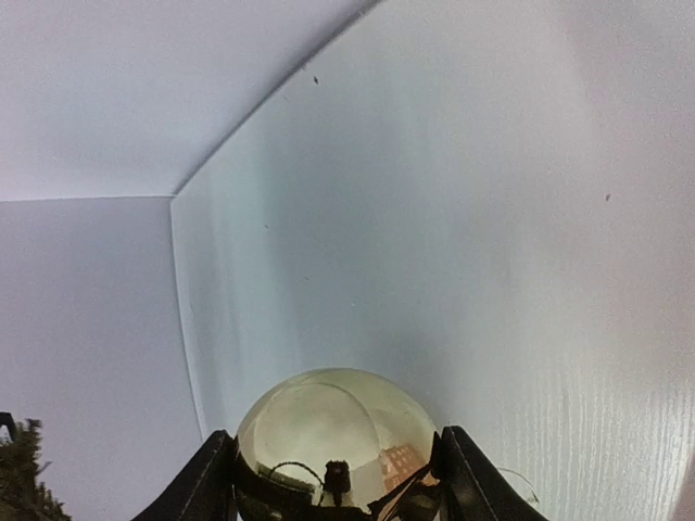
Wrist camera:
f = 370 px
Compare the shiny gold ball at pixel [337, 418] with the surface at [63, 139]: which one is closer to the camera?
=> The shiny gold ball at pixel [337, 418].
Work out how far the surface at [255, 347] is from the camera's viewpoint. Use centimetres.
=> 38.4 cm.
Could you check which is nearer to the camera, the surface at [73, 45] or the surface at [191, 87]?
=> The surface at [73, 45].
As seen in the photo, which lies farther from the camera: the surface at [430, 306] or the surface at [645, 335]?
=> The surface at [430, 306].
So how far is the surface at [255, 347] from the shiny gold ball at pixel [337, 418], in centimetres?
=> 32.5 cm.
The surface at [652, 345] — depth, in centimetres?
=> 11.0 cm.
